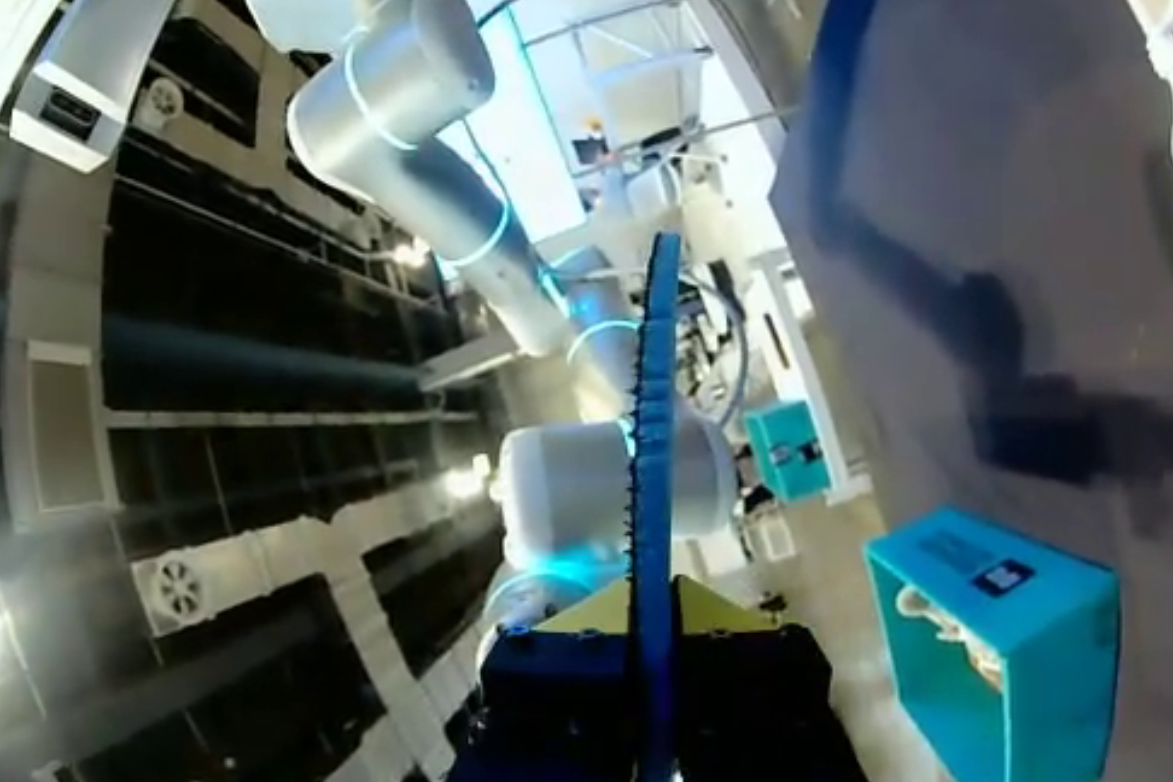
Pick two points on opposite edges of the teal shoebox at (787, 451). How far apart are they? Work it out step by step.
True size ≈ 30.2 cm
Edges: (773, 405), (802, 497)
Apparent size = √((802 - 773)² + (497 - 405)²) = 96 px
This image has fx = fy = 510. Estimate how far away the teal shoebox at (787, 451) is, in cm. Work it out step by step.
Depth = focal length · true size / apparent size = 510 · 30.2 / 96 = 160.4 cm
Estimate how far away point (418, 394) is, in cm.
607.2
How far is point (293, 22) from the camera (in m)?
0.38
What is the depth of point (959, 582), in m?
0.43
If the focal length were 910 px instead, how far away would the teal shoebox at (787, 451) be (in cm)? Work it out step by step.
Depth = focal length · true size / apparent size = 910 · 30.2 / 96 = 286.3 cm
